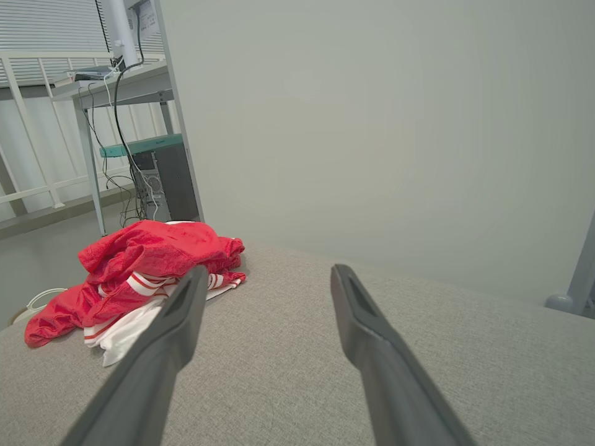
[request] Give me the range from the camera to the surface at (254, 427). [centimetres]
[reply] 22
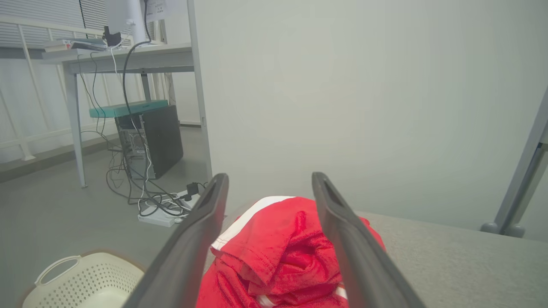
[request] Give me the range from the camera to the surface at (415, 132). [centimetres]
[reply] 59
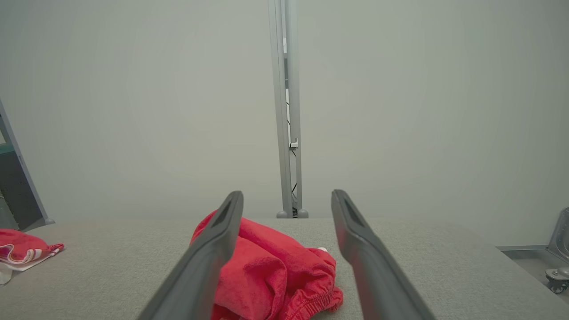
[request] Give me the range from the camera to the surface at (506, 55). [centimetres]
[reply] 59
